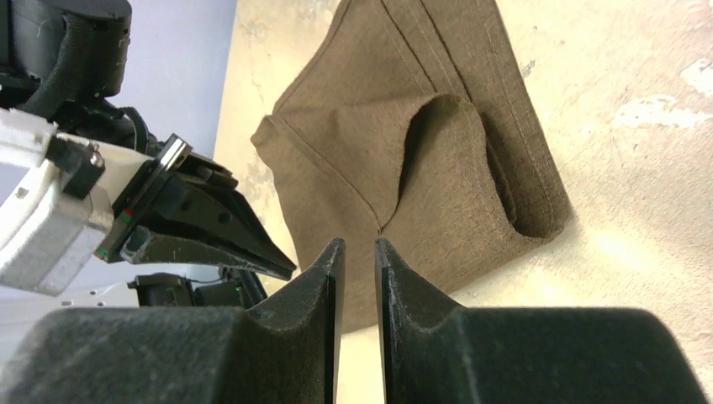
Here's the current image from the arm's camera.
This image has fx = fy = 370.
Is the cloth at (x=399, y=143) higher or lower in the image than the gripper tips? The cloth at (x=399, y=143) is higher in the image.
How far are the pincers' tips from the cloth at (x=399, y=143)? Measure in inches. I estimate 4.3 in.
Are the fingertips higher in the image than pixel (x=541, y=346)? Yes.
